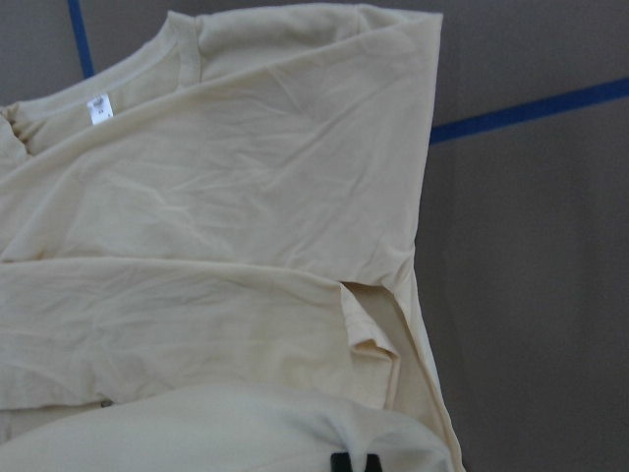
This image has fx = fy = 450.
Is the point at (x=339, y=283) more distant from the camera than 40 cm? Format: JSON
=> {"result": false}
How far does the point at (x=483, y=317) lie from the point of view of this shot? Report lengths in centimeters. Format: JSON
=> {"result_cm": 27.8}
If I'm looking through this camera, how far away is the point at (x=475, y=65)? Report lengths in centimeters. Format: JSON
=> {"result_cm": 27.0}
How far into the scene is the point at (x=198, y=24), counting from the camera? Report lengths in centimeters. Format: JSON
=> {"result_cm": 31.5}
